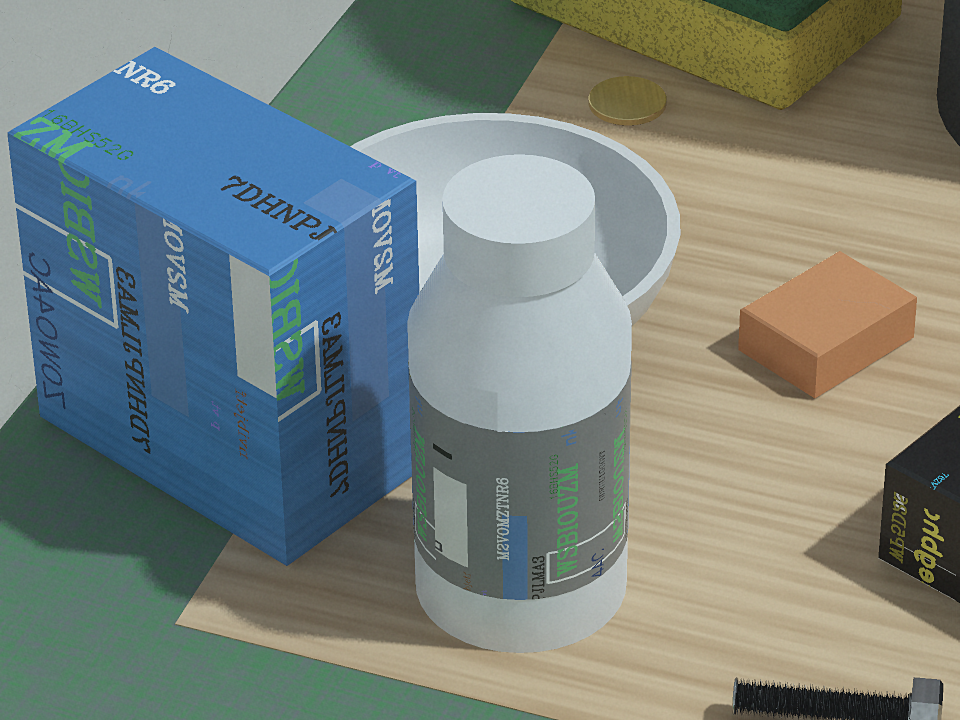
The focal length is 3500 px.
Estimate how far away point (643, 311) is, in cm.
78.9
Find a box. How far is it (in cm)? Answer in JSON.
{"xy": [219, 299], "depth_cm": 72.1}
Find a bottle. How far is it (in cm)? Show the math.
Pixel: (520, 413)
Edges: (519, 154), (519, 652)
Span in pixels = 652 - 154 = 498 px
Actual span ≈ 10.7 cm
Distance = focal length × actual span / span in pixels = 3500 × 10.7 / 498 = 75.2 cm
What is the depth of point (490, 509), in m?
0.708
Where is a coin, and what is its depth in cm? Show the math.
Pixel: (627, 100)
Edges: (589, 101), (666, 101)
Span in pixels = 666 - 589 = 77 px
Actual span ≈ 2.0 cm
Distance = focal length × actual span / span in pixels = 3500 × 2.0 / 77 = 90.9 cm
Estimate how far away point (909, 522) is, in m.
0.740
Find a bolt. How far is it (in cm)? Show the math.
Pixel: (840, 703)
Edges: (733, 698), (942, 698)
Span in pixels = 942 - 733 = 209 px
Actual span ≈ 4.2 cm
Distance = focal length × actual span / span in pixels = 3500 × 4.2 / 209 = 70.3 cm
